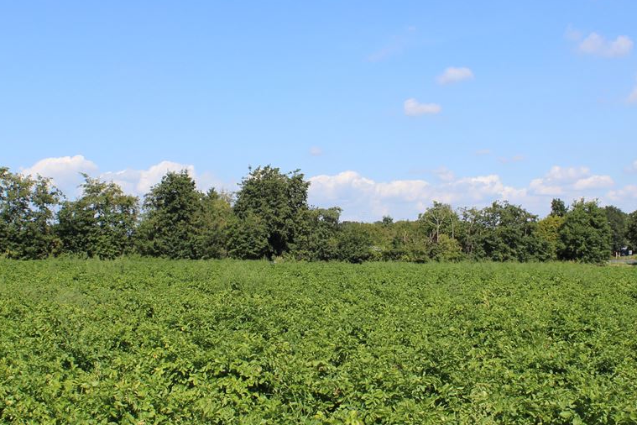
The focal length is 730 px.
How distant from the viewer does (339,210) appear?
238 ft

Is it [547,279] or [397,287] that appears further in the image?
[547,279]

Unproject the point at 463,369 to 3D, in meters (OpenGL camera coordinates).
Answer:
(1.94, -2.07, -9.72)

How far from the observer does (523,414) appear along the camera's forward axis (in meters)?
7.76

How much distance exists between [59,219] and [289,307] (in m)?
43.4

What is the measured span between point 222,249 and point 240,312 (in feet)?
145

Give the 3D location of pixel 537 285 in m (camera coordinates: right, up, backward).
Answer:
(7.89, -2.63, -26.02)

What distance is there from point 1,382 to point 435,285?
747 inches

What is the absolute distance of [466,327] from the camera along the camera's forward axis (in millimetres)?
14040

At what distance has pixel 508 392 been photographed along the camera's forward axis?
28.5ft

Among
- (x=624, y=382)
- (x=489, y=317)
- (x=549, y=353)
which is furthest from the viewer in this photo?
(x=489, y=317)

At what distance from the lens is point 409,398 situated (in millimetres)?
8423

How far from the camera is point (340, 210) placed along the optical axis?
2857 inches

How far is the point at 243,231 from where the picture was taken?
59.3 metres

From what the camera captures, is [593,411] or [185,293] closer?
[593,411]

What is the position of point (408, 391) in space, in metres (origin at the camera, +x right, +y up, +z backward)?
(1.05, -2.07, -8.50)

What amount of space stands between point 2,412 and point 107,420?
1.21 metres

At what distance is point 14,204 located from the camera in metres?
55.4

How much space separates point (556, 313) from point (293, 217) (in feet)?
151

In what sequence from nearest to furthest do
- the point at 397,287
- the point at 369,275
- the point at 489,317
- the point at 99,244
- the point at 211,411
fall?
the point at 211,411 → the point at 489,317 → the point at 397,287 → the point at 369,275 → the point at 99,244

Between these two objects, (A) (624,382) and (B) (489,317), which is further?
(B) (489,317)

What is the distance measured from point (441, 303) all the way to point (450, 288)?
23.8 feet

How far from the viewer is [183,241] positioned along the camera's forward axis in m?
57.6
